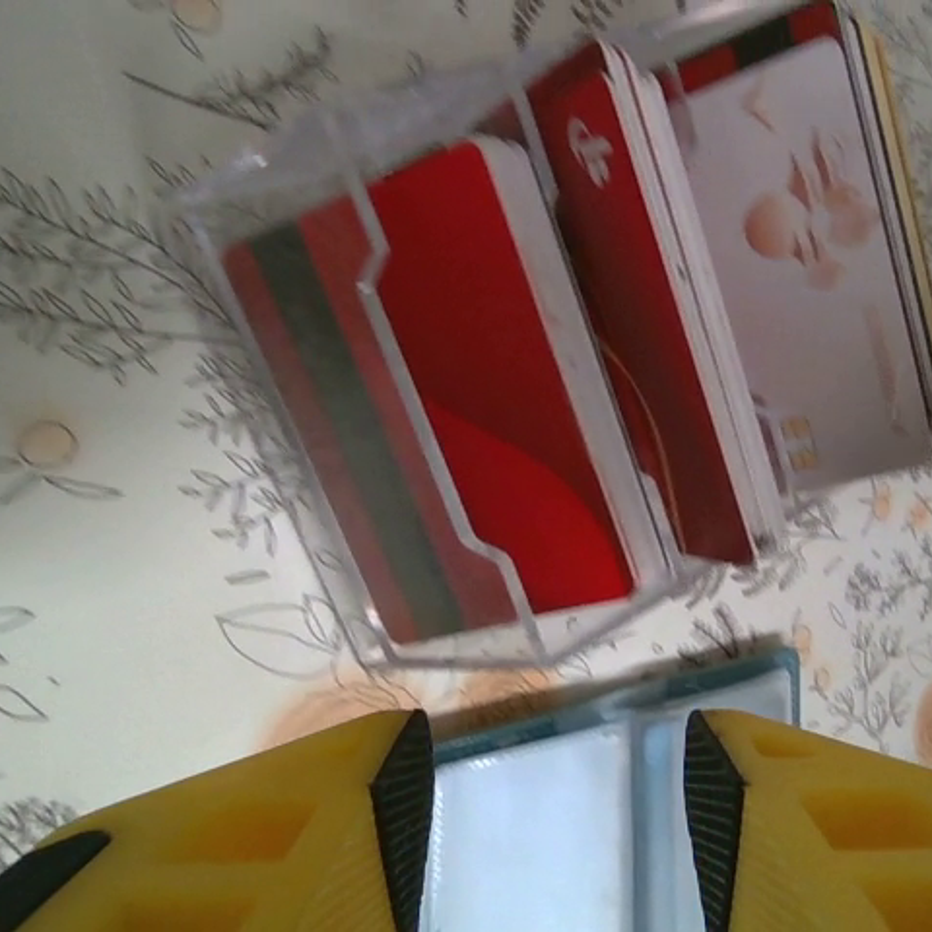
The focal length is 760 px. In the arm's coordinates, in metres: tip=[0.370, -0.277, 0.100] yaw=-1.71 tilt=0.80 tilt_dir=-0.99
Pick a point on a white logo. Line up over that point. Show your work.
White logo: pixel (591, 150)
Going straight down, the gripper lands at: (318, 645)
Offset right in the image ≈ 0.020 m
Offset up in the image ≈ 0.086 m
Image right, in the arm's axes = (cos(yaw), sin(yaw)) = (cos(-1.71), sin(-1.71)) = (-0.139, -0.990)
Image up, in the arm's axes = (-sin(yaw), cos(yaw)) = (0.990, -0.139)
Move = offset right * image right + offset up * image up = 0.020 * (-0.139, -0.990) + 0.086 * (0.990, -0.139) = (0.082, -0.032) m
New position = tip + move = (0.370, -0.277) + (0.082, -0.032) = (0.452, -0.309) m
Length of the move = sqrt(0.082^2 + (-0.032)^2) = 0.088 m
Lined up to begin with (within 0.02 m)? 0.088 >= 0.02, so no
